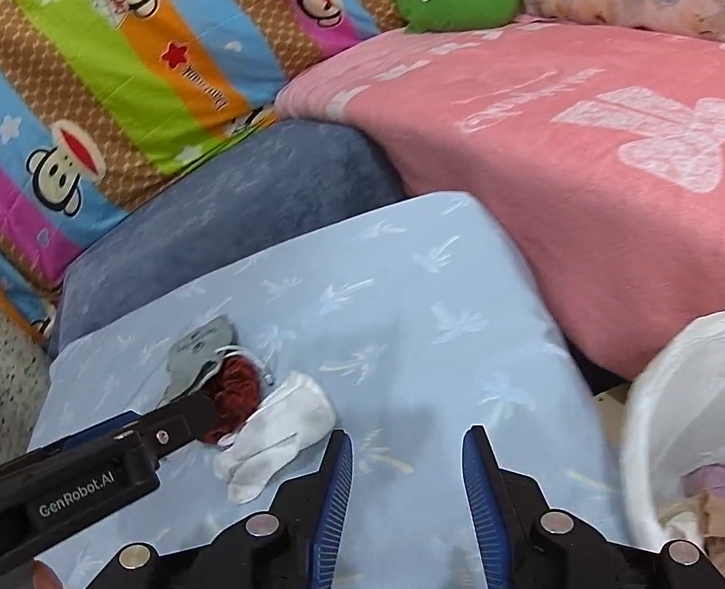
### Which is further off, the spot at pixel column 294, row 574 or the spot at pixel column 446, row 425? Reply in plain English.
My answer is the spot at pixel column 446, row 425.

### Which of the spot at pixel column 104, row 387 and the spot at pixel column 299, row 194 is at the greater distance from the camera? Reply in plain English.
The spot at pixel column 299, row 194 is the more distant one.

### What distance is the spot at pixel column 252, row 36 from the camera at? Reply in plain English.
Approximately 89.2 centimetres.

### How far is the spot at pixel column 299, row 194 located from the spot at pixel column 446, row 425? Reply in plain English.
58.1 centimetres or so.

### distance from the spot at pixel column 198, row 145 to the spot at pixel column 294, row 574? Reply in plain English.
It's about 108.3 centimetres.

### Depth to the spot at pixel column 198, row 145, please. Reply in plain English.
Its depth is about 97.9 centimetres.

